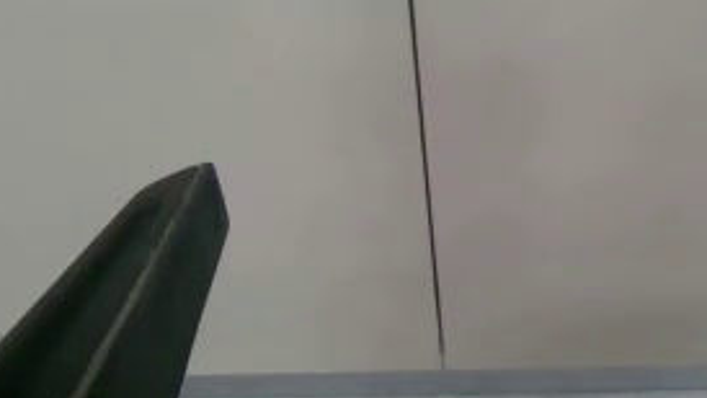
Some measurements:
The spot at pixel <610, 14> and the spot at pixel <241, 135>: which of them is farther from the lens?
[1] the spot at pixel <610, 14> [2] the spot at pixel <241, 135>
[2]
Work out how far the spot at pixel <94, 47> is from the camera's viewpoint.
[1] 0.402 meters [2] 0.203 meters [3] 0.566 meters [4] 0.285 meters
[3]
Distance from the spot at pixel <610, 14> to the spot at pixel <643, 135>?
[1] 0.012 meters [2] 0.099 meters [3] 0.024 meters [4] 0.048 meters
[2]
